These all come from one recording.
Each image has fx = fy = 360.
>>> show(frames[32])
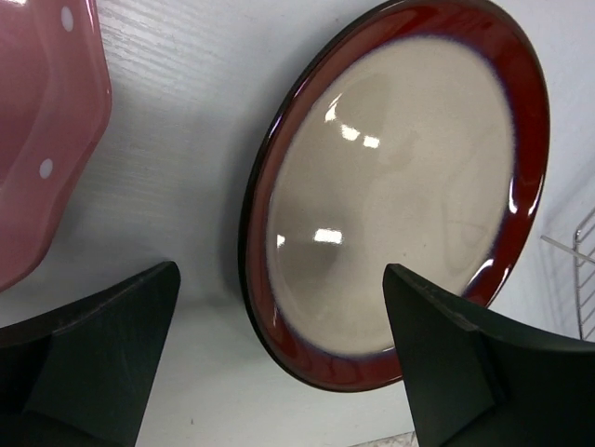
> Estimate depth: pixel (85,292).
Close to 135 millimeters.
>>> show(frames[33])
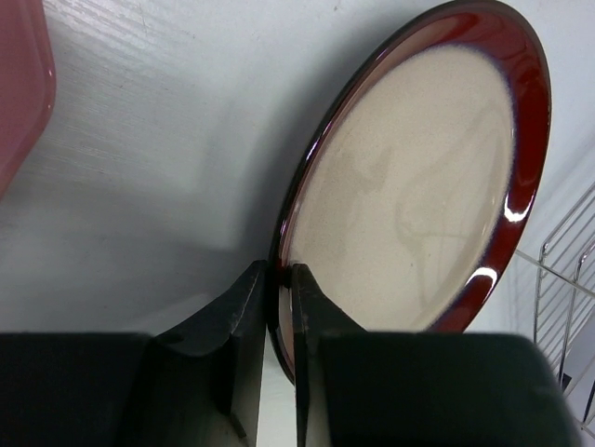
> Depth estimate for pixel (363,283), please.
Its depth is about 193 millimeters.
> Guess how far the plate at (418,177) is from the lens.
Looks like 188 millimeters.
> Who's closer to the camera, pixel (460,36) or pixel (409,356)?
Should be pixel (409,356).
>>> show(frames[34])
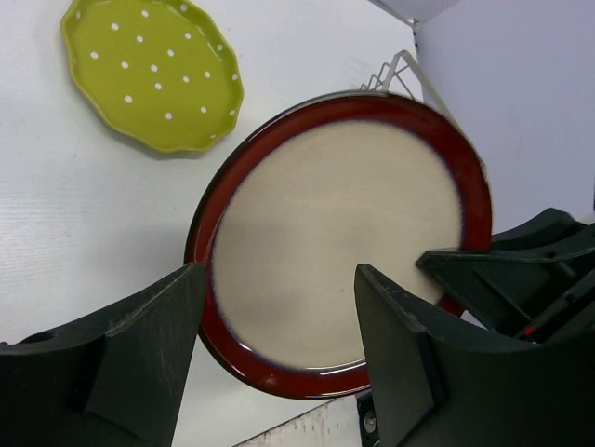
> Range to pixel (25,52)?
I'd say 327 millimeters.
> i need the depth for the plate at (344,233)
That's 231 millimeters.
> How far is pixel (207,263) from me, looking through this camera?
Its depth is about 197 millimeters.
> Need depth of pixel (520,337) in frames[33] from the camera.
About 34 millimeters.
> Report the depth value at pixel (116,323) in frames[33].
124 millimeters or so.
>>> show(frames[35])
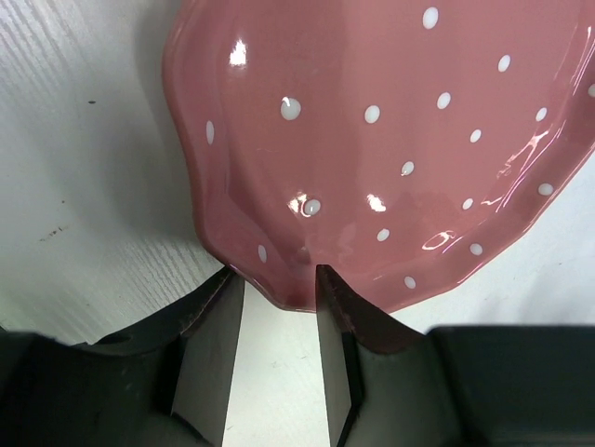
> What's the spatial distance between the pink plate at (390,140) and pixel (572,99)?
Somewhere around 95 millimeters.
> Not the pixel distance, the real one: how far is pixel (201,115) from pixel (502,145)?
136 millimeters
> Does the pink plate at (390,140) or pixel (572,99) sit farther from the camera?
I think pixel (572,99).
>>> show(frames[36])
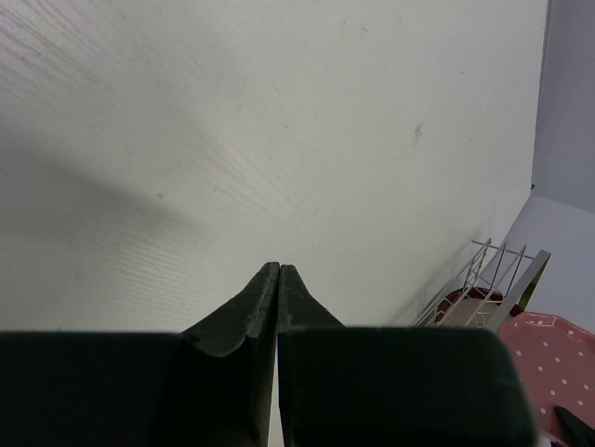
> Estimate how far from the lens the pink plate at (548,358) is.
Roughly 514 millimeters.
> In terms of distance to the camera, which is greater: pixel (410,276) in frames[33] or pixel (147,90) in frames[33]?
It would be pixel (410,276) in frames[33].
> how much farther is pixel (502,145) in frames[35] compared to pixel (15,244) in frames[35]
Just about 49 millimeters.
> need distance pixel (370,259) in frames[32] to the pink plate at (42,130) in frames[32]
That's roughly 159 millimeters.
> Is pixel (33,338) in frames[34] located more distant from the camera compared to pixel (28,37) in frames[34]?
no
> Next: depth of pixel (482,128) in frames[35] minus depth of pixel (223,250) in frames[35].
Around 36 millimeters deeper.
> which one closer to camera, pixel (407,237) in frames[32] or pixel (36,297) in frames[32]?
The closer one is pixel (36,297) in frames[32].
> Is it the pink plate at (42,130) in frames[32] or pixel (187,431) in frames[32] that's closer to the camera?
I'd say the pink plate at (42,130) in frames[32].
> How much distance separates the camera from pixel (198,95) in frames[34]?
Pixel (198,95) in frames[34] sits about 428 millimeters away.
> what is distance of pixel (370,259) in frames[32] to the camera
204 millimeters or so.
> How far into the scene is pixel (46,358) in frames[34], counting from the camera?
That's 54 millimeters.
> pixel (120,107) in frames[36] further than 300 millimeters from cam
no
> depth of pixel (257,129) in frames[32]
Maybe 147 millimeters.
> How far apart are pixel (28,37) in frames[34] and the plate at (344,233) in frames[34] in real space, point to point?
It comes to 343 millimeters.
